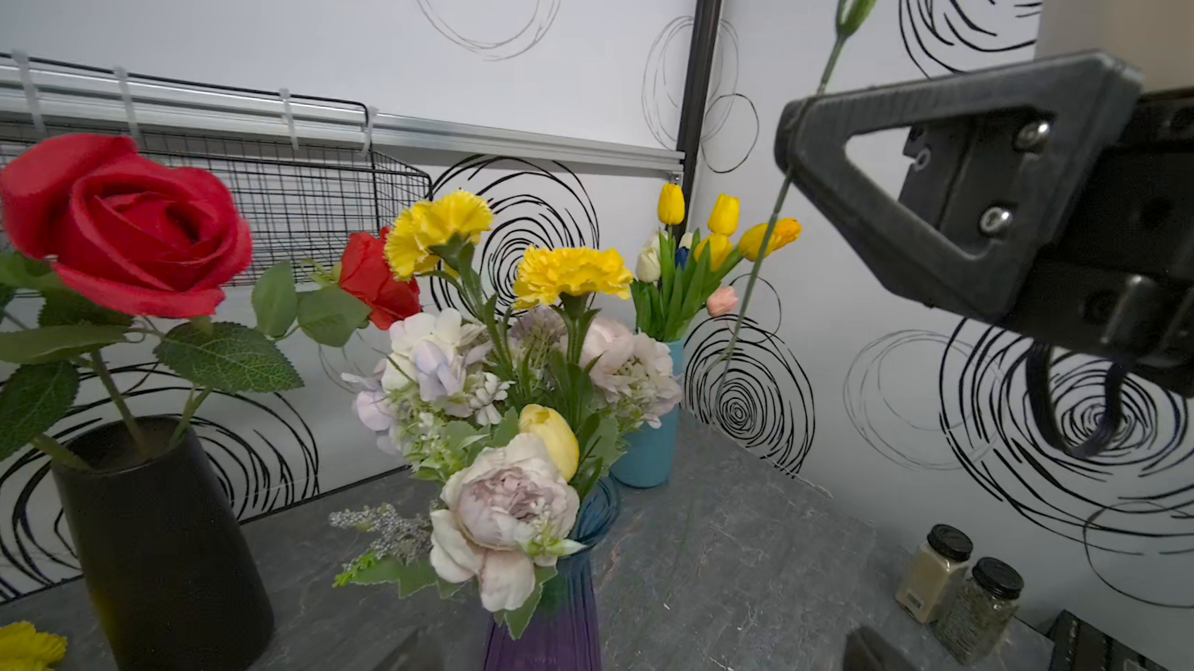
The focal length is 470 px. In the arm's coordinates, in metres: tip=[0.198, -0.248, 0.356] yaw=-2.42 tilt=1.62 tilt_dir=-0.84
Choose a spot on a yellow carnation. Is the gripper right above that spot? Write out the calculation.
Yellow carnation: pixel (582, 271)
Spot straight below the gripper: below the picture
Gap right in the picture: about -0.038 m
Gap up in the picture: about 0.195 m
Picture right, in the arm's axes = (cos(yaw), sin(yaw)) = (cos(-2.42), sin(-2.42)) = (-0.751, -0.661)
Picture up, in the arm's axes = (-sin(yaw), cos(yaw)) = (0.661, -0.751)
Move = gap right * picture right + gap up * picture up = -0.038 * (-0.751, -0.661) + 0.195 * (0.661, -0.751) = (0.157, -0.121) m
New position = tip + move = (0.198, -0.248) + (0.157, -0.121) = (0.355, -0.369) m
Length of the move = sqrt(0.157^2 + (-0.121)^2) = 0.198 m
Lined up (within 0.02 m)? 0.198 >= 0.02, so no
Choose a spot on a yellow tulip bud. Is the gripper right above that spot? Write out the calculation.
Yellow tulip bud: pixel (540, 420)
Spot straight below the gripper: below the picture
Gap right in the picture: about -0.050 m
Gap up in the picture: about 0.155 m
Picture right, in the arm's axes = (cos(yaw), sin(yaw)) = (cos(-2.42), sin(-2.42)) = (-0.751, -0.661)
Picture up, in the arm's axes = (-sin(yaw), cos(yaw)) = (0.661, -0.751)
Move = gap right * picture right + gap up * picture up = -0.050 * (-0.751, -0.661) + 0.155 * (0.661, -0.751) = (0.140, -0.083) m
New position = tip + move = (0.198, -0.248) + (0.140, -0.083) = (0.338, -0.331) m
Length of the move = sqrt(0.140^2 + (-0.083)^2) = 0.163 m
Lined up (within 0.02 m)? 0.163 >= 0.02, so no
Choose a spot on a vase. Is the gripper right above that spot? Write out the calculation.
Vase: pixel (164, 558)
Spot straight below the gripper: below the picture
Gap right in the picture: about -0.321 m
Gap up in the picture: about 0.194 m
Picture right, in the arm's axes = (cos(yaw), sin(yaw)) = (cos(-2.42), sin(-2.42)) = (-0.751, -0.661)
Picture up, in the arm's axes = (-sin(yaw), cos(yaw)) = (0.661, -0.751)
Move = gap right * picture right + gap up * picture up = -0.321 * (-0.751, -0.661) + 0.194 * (0.661, -0.751) = (0.369, 0.066) m
New position = tip + move = (0.198, -0.248) + (0.369, 0.066) = (0.567, -0.182) m
Length of the move = sqrt(0.369^2 + 0.066^2) = 0.375 m
Lined up (within 0.02 m)? 0.375 >= 0.02, so no
